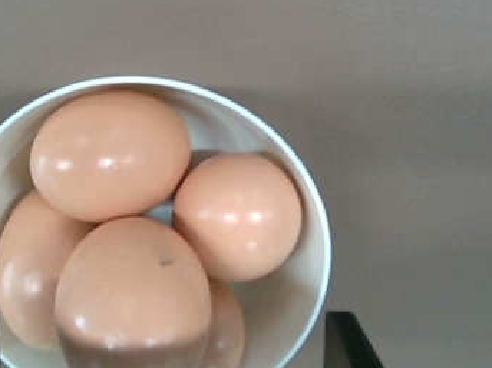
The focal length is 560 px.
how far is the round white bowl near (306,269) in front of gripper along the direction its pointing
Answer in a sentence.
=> Projected onto the approach axis, the distance from the fingertips to the round white bowl near (306,269) comes to 2.9cm.
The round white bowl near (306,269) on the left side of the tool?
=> No
